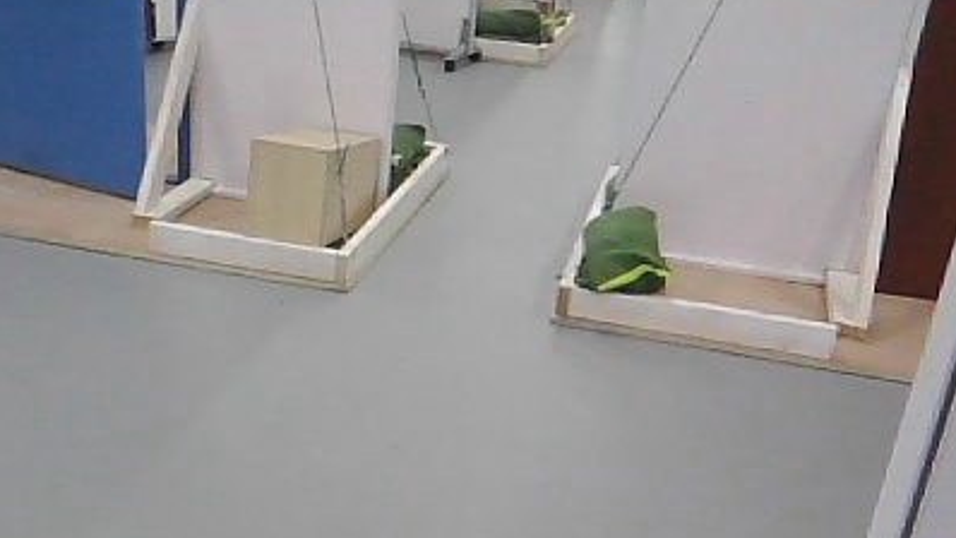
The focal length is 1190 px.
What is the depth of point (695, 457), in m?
2.285
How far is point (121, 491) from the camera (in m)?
2.030
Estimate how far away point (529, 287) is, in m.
3.043
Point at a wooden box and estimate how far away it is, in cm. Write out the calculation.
Position in the image: (313, 183)
Edge pixels: (307, 242), (321, 130)
Span in the image = sqrt((321 - 307)^2 + (242 - 130)^2) = 113 px
True span: about 29.3 cm
Depth = focal length * true span / span in the image = 1190 * 29.3 / 113 = 308.6 cm
